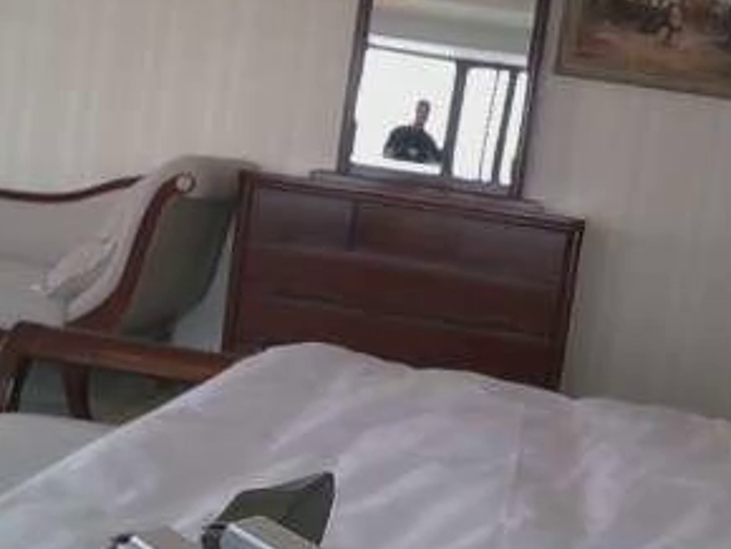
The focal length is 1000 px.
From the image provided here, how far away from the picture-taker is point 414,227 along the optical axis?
322.0 cm

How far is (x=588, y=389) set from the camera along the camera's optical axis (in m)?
3.640

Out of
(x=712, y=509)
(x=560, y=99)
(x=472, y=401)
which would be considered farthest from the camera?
(x=560, y=99)

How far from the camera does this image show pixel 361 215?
324.7 cm

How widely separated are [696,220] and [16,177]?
2.538 meters

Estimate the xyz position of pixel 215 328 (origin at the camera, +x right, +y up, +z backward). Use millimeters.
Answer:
(-534, -196, -3730)

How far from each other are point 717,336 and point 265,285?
64.30 inches

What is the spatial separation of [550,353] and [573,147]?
82.8 centimetres

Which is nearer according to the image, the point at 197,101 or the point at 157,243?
the point at 157,243

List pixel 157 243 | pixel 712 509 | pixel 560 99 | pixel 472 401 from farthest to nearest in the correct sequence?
pixel 560 99 → pixel 157 243 → pixel 472 401 → pixel 712 509

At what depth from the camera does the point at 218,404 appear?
1363 millimetres

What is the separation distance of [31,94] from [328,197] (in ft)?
4.418

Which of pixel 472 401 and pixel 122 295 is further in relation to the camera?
pixel 122 295

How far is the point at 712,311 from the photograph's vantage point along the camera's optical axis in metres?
3.531

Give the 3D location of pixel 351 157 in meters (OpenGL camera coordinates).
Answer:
(-0.045, 0.428, -3.669)

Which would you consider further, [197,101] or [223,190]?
[197,101]

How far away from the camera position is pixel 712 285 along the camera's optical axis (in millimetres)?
3522

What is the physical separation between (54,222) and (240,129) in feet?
2.446

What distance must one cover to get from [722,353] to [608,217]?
658 millimetres

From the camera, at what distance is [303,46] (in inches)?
145.63

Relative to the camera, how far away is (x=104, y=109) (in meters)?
3.850

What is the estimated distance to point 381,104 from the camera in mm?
3640

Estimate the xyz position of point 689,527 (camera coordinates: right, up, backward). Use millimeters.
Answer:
(375, -295, -1119)
